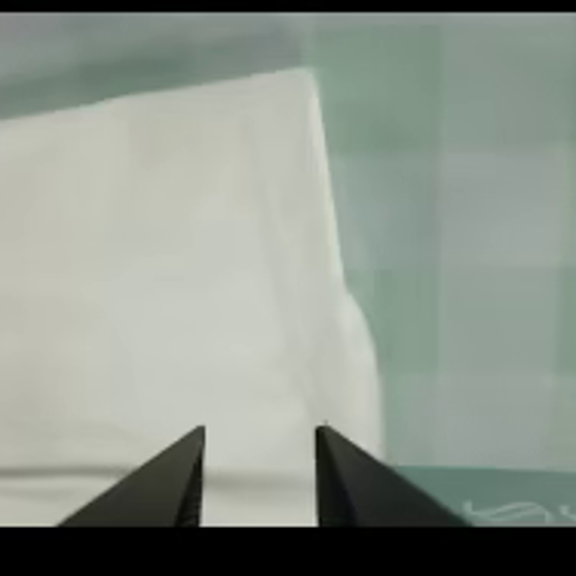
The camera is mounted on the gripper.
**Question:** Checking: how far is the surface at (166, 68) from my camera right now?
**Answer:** 23.3 centimeters

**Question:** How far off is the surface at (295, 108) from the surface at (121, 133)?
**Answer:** 6.1 centimeters

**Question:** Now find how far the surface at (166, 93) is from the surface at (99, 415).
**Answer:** 12.8 centimeters

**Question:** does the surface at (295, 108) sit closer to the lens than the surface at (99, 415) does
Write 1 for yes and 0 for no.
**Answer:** 1

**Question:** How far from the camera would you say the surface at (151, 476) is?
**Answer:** 15.2 centimeters

